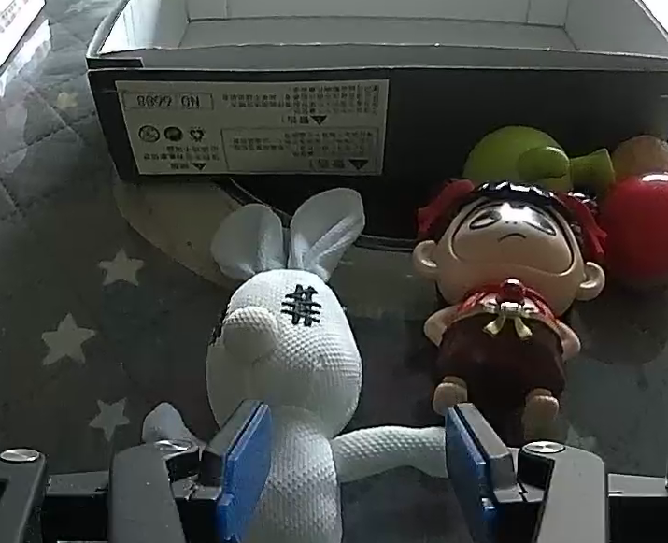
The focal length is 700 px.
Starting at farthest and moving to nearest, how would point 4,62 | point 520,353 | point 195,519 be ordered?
point 4,62 > point 520,353 > point 195,519

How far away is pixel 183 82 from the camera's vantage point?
10.96 inches

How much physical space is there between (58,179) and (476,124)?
0.207 m

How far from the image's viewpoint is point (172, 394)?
0.239 meters

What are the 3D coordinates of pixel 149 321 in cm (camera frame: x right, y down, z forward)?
(-7.2, 2.0, 26.4)

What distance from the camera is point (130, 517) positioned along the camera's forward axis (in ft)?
0.268

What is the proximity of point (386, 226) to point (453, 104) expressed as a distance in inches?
2.41

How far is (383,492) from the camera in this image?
0.695ft

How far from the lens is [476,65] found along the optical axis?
275mm

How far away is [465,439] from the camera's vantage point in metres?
0.117

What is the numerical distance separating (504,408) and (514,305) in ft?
0.108

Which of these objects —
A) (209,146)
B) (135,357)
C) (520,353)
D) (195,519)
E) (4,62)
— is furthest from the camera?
(4,62)

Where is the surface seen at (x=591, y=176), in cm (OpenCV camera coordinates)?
(10.5, -3.8, 26.7)

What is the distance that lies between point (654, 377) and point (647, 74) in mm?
136

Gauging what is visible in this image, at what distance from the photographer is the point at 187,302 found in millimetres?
271

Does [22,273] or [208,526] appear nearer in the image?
[208,526]

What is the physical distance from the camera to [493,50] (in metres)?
0.276

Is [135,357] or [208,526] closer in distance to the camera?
[208,526]

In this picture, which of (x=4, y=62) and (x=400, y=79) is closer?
(x=400, y=79)

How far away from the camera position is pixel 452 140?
0.304 meters

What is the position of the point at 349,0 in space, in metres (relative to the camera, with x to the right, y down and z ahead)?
(0.010, -0.181, 0.441)

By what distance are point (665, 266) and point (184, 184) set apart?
0.219m

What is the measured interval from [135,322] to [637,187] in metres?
0.201
